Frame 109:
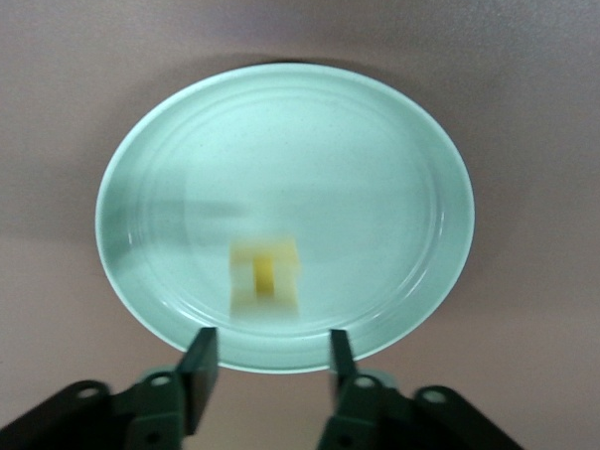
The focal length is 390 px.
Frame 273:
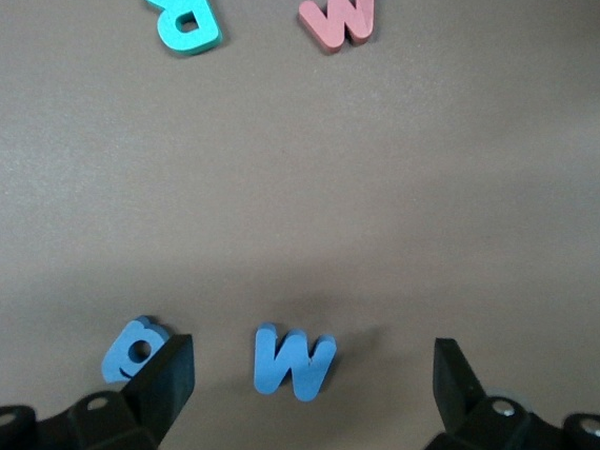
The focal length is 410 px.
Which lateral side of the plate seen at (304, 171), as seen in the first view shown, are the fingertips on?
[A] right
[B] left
B

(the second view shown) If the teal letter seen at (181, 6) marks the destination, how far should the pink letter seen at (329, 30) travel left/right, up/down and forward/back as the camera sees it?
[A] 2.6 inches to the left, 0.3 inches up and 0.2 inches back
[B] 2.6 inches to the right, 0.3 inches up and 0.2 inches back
A

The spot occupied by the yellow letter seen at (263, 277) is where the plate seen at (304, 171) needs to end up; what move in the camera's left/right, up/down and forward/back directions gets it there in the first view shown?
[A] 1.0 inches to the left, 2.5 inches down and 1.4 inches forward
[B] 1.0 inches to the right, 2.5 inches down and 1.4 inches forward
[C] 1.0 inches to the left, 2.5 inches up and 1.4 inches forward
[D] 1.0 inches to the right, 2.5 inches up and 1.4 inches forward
A

